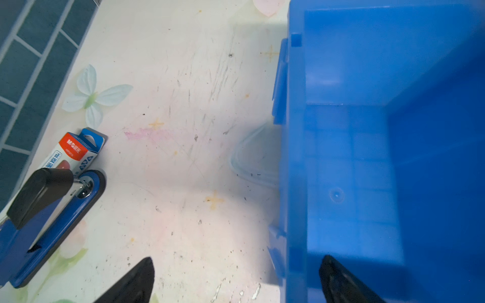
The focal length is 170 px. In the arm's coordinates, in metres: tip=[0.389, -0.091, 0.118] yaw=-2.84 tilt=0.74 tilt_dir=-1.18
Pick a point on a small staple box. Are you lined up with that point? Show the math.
Small staple box: at (76, 152)
Where the gripper would land if lowered vertically: (244, 234)
Error right in the image: about -0.227 m
Error up in the image: about 0.098 m
Image right, in the arm's axes = (cos(yaw), sin(yaw)) = (cos(-2.84), sin(-2.84)) = (-0.955, -0.297)
Image up, in the arm's axes = (-sin(yaw), cos(yaw)) = (0.297, -0.955)
Move = error right * image right + error up * image up = -0.227 * (-0.955, -0.297) + 0.098 * (0.297, -0.955) = (0.246, -0.026) m
Target = tip + move = (0.389, -0.091) + (0.246, -0.026) = (0.635, -0.117) m
Distance to move = sqrt(0.246^2 + (-0.026)^2) = 0.247 m
Lined up (within 0.02 m)? 0.247 >= 0.02, so no
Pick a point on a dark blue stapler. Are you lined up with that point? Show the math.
Dark blue stapler: at (50, 218)
Where the gripper would land if lowered vertically: (244, 234)
Error right in the image: about -0.226 m
Error up in the image: about 0.018 m
Image right, in the arm's axes = (cos(yaw), sin(yaw)) = (cos(-2.84), sin(-2.84)) = (-0.955, -0.297)
Image up, in the arm's axes = (-sin(yaw), cos(yaw)) = (0.297, -0.955)
Move = error right * image right + error up * image up = -0.226 * (-0.955, -0.297) + 0.018 * (0.297, -0.955) = (0.221, 0.050) m
Target = tip + move = (0.389, -0.091) + (0.221, 0.050) = (0.610, -0.041) m
Distance to move = sqrt(0.221^2 + 0.050^2) = 0.227 m
Lined up (within 0.02 m)? 0.227 >= 0.02, so no
